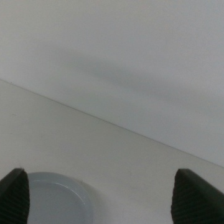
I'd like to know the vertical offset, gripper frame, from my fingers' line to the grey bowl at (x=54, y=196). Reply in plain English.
In tool coordinates, the vertical delta from the gripper's pointing axis to the grey bowl at (x=54, y=196) is 10 inches down.
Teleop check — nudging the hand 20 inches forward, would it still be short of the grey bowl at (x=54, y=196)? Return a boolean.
False
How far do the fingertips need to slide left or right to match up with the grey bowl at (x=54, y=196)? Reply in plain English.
Measured left/right from the fingertips, the grey bowl at (x=54, y=196) sits 3 inches left.
